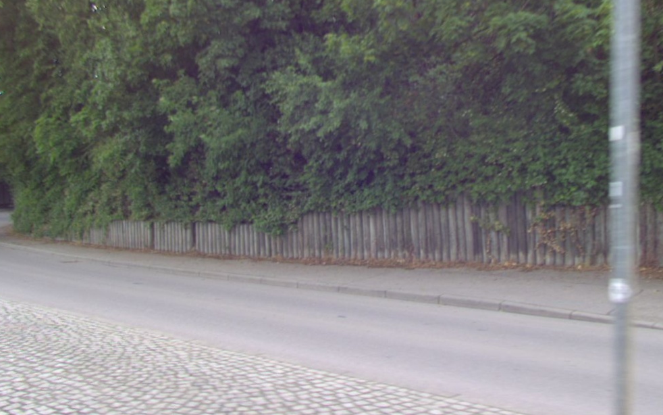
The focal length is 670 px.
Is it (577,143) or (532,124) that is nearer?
(577,143)

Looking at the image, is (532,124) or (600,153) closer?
(600,153)

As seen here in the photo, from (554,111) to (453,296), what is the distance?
3.65 meters

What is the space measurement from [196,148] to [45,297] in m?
6.95

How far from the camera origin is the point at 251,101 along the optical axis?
47.3ft

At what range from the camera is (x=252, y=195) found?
51.9 ft

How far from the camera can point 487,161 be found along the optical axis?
39.5 feet

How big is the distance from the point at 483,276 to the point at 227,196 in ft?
25.6

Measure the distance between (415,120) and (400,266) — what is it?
2.71 m

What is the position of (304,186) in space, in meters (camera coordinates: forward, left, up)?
(14.88, 0.59, 0.45)

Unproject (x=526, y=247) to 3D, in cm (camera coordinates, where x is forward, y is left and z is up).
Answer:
(1199, -351, -69)

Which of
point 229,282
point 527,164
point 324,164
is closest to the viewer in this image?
point 527,164

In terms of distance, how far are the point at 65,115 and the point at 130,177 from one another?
546 centimetres

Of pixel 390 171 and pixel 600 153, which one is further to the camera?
pixel 390 171

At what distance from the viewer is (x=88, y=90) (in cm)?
1956

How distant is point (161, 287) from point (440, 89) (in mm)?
8034

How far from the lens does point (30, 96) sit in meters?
23.7

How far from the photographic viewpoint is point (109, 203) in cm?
2110

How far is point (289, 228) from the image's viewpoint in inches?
597

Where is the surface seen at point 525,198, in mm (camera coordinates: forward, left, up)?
(11864, -3464, 158)

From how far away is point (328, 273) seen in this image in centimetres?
1263

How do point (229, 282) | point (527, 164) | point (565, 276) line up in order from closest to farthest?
point (565, 276) → point (527, 164) → point (229, 282)

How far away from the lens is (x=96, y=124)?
19.1 metres
